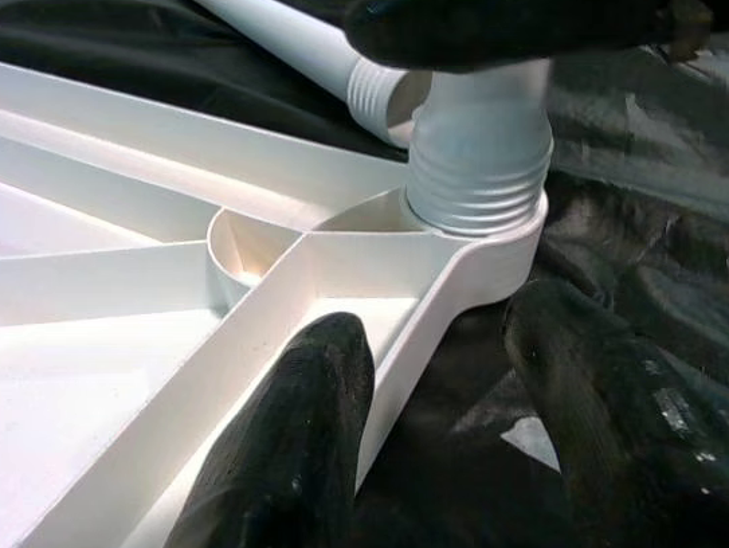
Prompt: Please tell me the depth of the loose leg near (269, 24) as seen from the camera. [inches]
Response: 12.5

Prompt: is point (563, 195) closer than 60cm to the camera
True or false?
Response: true

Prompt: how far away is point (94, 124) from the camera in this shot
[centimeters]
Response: 27.7

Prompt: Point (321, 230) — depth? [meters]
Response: 0.193

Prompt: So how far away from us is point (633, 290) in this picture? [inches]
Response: 7.7

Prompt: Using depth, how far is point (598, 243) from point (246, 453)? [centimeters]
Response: 18.6

